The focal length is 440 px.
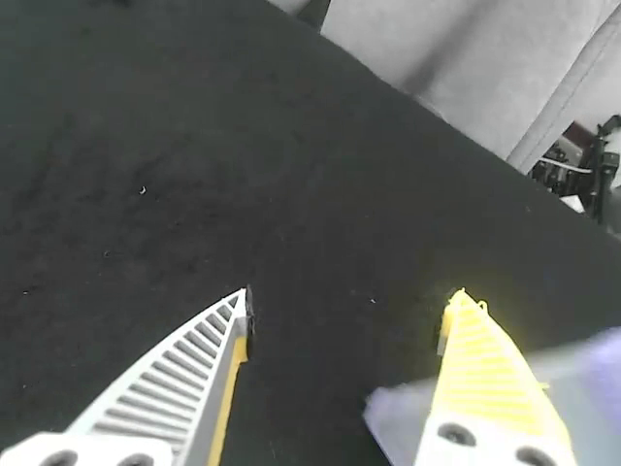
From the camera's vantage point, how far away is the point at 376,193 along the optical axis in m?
0.396

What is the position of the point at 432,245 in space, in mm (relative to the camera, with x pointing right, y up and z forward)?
(117, -16, 387)

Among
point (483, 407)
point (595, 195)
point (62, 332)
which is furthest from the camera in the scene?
point (595, 195)

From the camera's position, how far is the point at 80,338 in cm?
28.0

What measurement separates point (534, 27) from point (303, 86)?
267 millimetres

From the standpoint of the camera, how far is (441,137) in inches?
17.39

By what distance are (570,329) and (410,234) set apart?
6.16 inches

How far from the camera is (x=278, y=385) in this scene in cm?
30.1

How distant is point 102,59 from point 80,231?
16.1 cm

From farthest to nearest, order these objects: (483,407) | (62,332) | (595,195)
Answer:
(595,195), (62,332), (483,407)

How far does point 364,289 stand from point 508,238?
0.157 meters

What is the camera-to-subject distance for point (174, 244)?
1.065 feet

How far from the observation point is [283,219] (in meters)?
0.359

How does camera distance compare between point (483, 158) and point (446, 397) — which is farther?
point (483, 158)

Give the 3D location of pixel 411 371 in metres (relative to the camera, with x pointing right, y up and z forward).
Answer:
(0.084, -0.108, 0.331)

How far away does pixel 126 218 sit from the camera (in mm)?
324

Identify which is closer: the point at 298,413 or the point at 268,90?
the point at 298,413

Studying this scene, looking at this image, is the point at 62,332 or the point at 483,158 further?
the point at 483,158

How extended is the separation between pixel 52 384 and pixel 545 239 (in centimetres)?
41.6

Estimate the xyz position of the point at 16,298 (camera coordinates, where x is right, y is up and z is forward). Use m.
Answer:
(-0.179, -0.045, 0.280)

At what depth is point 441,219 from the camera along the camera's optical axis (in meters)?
0.401

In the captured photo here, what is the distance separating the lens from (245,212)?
352mm

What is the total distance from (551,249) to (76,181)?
41.2 cm
